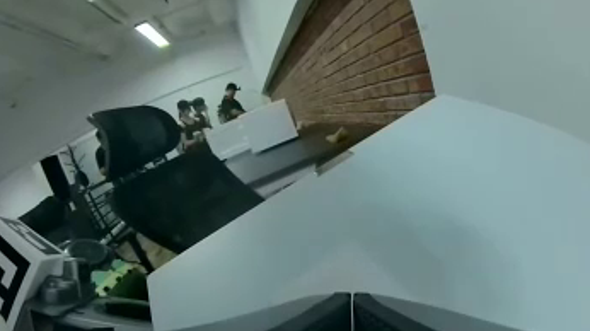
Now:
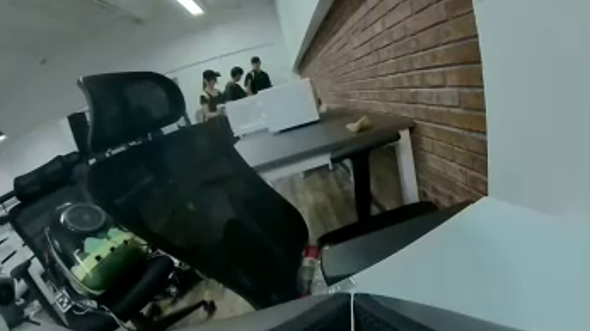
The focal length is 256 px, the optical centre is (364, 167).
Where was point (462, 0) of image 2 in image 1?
[412, 22]
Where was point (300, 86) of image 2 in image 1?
[278, 106]
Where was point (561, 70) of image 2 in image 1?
[482, 73]
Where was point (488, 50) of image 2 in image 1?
[433, 64]
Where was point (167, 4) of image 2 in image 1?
[133, 38]
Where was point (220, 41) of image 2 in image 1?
[185, 71]
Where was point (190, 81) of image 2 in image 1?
hidden
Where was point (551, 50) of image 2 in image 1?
[474, 60]
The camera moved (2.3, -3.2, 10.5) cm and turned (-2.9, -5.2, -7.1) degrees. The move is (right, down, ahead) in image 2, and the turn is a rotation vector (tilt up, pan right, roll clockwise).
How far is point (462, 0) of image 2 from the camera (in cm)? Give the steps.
In image 1: (412, 22)
Lens distortion: too large to triangulate
Depth by eye ≈ 52.1 cm
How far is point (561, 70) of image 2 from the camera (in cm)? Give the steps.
In image 1: (482, 73)
Lens distortion: too large to triangulate
Depth by eye ≈ 20.1 cm
